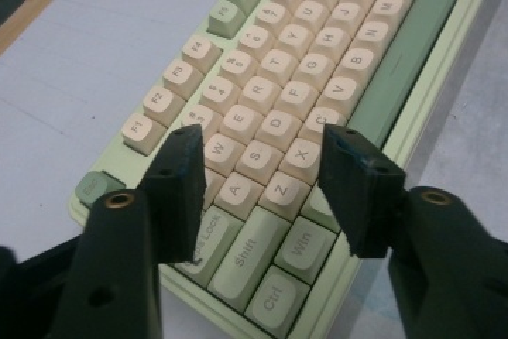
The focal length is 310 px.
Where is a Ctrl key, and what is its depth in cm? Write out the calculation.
Pixel: (277, 301)
Edges: (258, 291), (297, 313)
Size in pixels = √((297 − 258)² + (313 − 291)²) = 45 px
Real size ≈ 1.7 cm
Depth = focal length × real size / size in pixels = 310 × 1.7 / 45 = 11.7 cm
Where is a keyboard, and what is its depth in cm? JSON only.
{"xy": [287, 67], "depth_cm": 15.9}
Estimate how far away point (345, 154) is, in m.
0.091
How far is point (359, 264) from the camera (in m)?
0.127
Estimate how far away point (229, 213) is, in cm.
13.7
